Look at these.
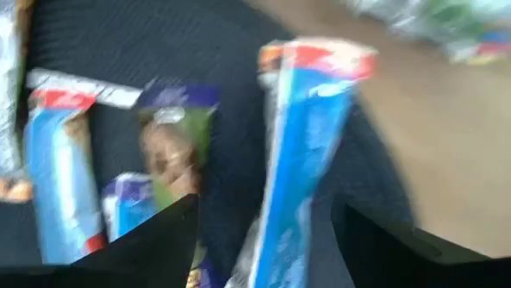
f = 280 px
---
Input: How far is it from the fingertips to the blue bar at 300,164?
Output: 0.020 m.
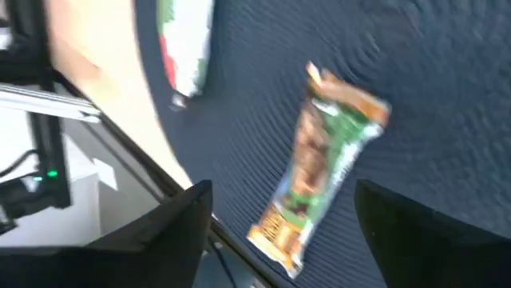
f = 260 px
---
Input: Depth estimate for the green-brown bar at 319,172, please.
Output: 0.142 m.
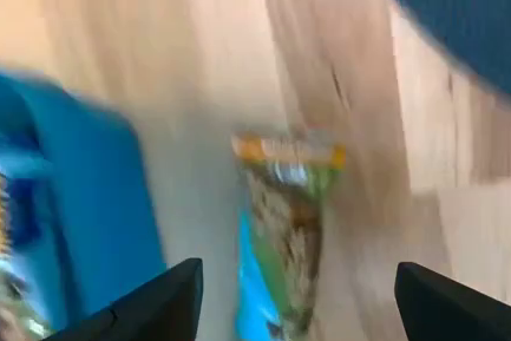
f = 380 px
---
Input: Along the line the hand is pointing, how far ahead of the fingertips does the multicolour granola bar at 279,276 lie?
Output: 0.037 m.
